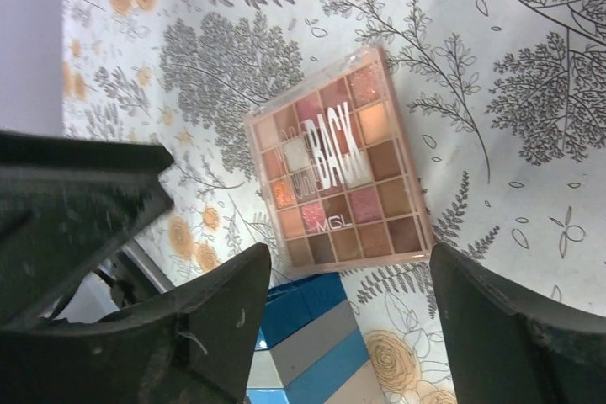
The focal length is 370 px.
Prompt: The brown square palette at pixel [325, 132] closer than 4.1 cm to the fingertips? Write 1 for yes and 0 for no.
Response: 0

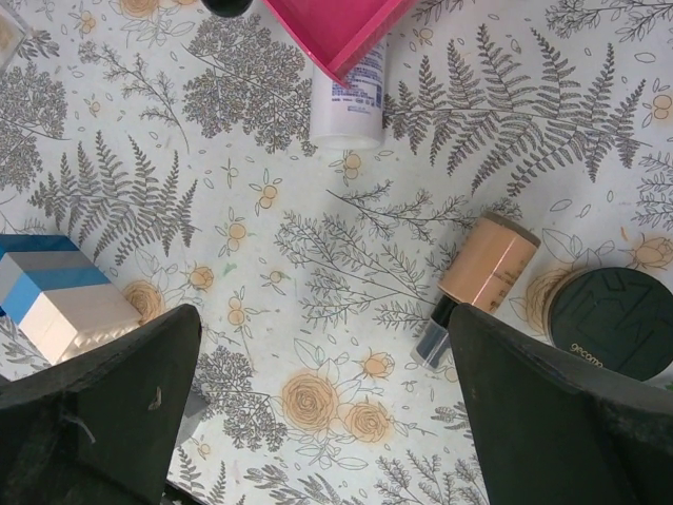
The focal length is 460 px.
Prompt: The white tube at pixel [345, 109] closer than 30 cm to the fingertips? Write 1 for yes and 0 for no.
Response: 1

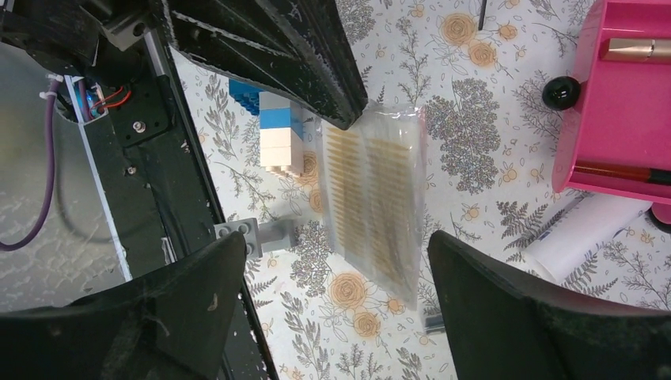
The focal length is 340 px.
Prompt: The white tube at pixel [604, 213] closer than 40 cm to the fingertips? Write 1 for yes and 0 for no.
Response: 1

